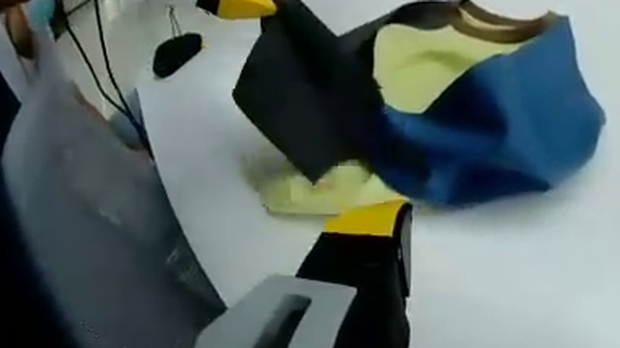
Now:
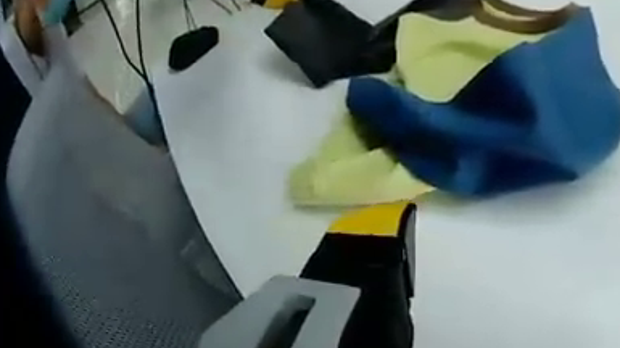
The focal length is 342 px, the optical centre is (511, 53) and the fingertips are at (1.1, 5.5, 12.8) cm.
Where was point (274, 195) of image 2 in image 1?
[255, 203]
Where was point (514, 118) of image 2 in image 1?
[486, 129]
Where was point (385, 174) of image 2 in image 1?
[360, 184]
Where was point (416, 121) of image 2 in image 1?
[390, 131]
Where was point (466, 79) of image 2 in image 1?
[440, 90]
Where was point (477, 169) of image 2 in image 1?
[450, 180]
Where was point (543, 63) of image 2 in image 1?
[516, 74]
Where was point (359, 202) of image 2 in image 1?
[335, 211]
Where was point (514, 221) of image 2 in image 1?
[489, 230]
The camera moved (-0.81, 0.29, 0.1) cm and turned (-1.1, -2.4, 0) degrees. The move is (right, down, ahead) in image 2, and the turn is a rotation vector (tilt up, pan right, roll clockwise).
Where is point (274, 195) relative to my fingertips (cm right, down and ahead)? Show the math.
Match in image 1: (255, 203)
Lens distortion: too large to triangulate
Estimated depth ≈ 19.5 cm
Right of the camera ≈ -17.8 cm
Down from the camera ≈ 10.7 cm
Offset = (right, down, depth) − fingertips = (-17.8, 10.7, 19.5) − (1.1, 5.5, 12.8) = (-18.9, 5.2, 6.7) cm
Between the fingers? no
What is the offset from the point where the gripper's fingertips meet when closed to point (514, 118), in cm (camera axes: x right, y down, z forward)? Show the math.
Match in image 1: (486, 129)
Lens distortion: small
Corrected for the turn = (486, 129) rotated by (1.1, 2.4, 0) degrees = (500, 122)
Disparity in x = 500 − 514 = -14 px
Pixels from centre = 500 − 511 = -11 px
Depth = (focal length × move right − pixels from centre × move ahead) ÷ disparity = (342 × (-0.81) − (-11) × 0.1) ÷ (-14) = (-277.02 − (-1.1)) ÷ (-14) = -275.92 ÷ (-14) = 19.7 cm
Right of the camera = (x − centre x) × depth ÷ focal length = (514 − 511) × 19.7 ÷ 342 = 0.2 cm
Down from the camera = (y − centre y) × depth ÷ focal length = (118 − 53) × 19.7 ÷ 342 = 3.7 cm
Offset = (right, down, depth) − fingertips = (0.2, 3.7, 19.7) − (1.1, 5.5, 12.8) = (-0.9, -1.8, 6.9) cm
Between the fingers? no
